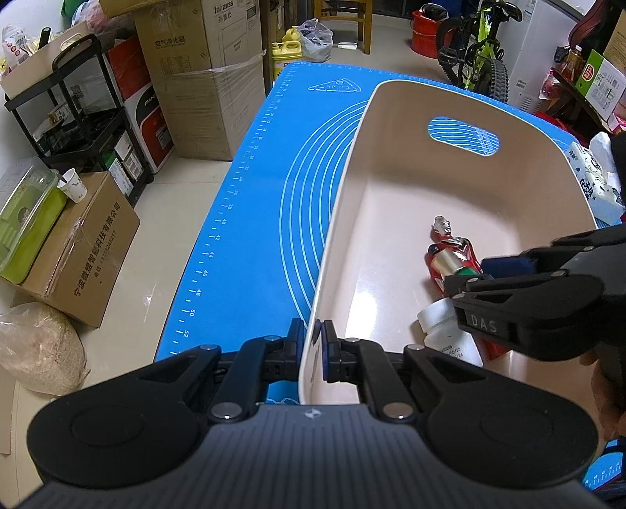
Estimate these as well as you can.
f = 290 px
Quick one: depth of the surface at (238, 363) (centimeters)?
Estimated at 7.9cm.
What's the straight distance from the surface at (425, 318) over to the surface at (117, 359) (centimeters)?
Roughly 77.2cm.
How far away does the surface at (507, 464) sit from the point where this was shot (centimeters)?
It's roughly 3.5cm from the lens.
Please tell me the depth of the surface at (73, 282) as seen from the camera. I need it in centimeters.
55.2cm from the camera.
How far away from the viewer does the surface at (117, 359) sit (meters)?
0.613m, roughly.
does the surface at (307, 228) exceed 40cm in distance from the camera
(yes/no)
no
